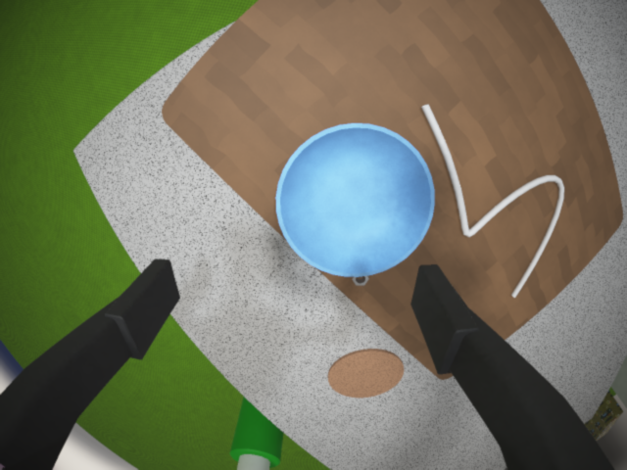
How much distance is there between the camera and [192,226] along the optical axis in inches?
9.22

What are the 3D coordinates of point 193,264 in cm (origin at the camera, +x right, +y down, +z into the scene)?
(-11.2, 2.8, 24.9)

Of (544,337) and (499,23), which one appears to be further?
(544,337)

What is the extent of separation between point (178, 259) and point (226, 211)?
73 millimetres

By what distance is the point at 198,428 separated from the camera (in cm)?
181.1

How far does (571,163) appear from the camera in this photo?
0.639 ft

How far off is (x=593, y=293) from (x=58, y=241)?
6.860 ft

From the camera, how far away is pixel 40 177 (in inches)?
40.69

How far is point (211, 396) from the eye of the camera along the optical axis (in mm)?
1588

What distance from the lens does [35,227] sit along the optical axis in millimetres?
1154

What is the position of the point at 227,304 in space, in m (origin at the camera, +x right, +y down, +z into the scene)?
(-0.084, 0.068, 0.265)

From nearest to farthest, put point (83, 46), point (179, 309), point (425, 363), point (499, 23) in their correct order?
point (499, 23) → point (179, 309) → point (425, 363) → point (83, 46)

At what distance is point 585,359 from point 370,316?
18.61 inches

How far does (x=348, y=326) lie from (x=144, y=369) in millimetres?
1913

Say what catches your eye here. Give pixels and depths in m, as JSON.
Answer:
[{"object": "coaster", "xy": [365, 373], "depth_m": 0.294}, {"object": "bowl", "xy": [355, 200], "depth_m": 0.217}, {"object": "nut", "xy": [360, 281], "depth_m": 0.245}]

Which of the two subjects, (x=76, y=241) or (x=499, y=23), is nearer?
(x=499, y=23)

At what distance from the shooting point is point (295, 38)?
0.569ft

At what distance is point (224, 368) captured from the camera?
305 mm
